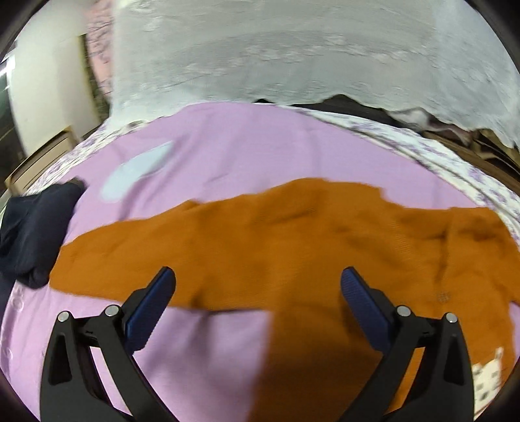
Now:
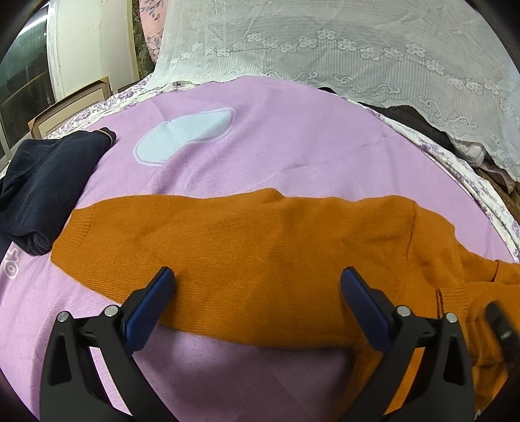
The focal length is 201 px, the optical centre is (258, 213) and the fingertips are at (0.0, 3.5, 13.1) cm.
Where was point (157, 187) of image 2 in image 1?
[120, 216]
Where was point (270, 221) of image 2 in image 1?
[188, 225]
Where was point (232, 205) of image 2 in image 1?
[165, 218]
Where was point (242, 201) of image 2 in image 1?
[171, 213]
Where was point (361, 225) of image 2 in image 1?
[264, 210]
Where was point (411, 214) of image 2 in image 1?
[317, 191]
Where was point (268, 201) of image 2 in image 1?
[186, 210]
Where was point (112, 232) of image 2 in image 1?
[91, 255]
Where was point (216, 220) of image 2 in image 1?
[156, 230]
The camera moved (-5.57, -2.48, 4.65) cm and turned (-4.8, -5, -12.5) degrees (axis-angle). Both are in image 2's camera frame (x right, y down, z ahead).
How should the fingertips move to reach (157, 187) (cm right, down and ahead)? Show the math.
In image 1: (120, 216)
Lens distortion: too large to triangulate
Estimated depth ≈ 18.0 cm
Right of the camera ≈ -10.0 cm
Down from the camera ≈ -2.6 cm
Offset = (right, down, depth) - fingertips = (-10.0, -2.6, 18.0) - (0.0, 3.5, 13.1) = (-10.0, -6.1, 4.9) cm
Between the fingers? no
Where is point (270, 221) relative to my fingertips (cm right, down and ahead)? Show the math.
In image 1: (188, 225)
Lens distortion: small
With the camera's turn undone = (188, 225) rotated by (4.8, 5, 12.5) degrees = (208, 195)
Parallax in x = 208 - 270 = -62 px
Pixels from centre = 208 - 258 = -50 px
Depth = (focal length * move right - pixels from centre * move ahead) / parallax = (201 * (-5.57) - (-50) * 4.65) / (-62) = (-1119.57 - (-232.5)) / (-62) = -887.07 / (-62) = 14.3 cm
Right of the camera = (x - centre x) * depth / focal length = (270 - 258) * 14.3 / 201 = 0.9 cm
Down from the camera = (y - centre y) * depth / focal length = (221 - 213) * 14.3 / 201 = 0.6 cm
Offset = (right, down, depth) - fingertips = (0.9, 0.6, 14.3) - (0.0, 3.5, 13.1) = (0.9, -2.9, 1.2) cm
Between the fingers? no
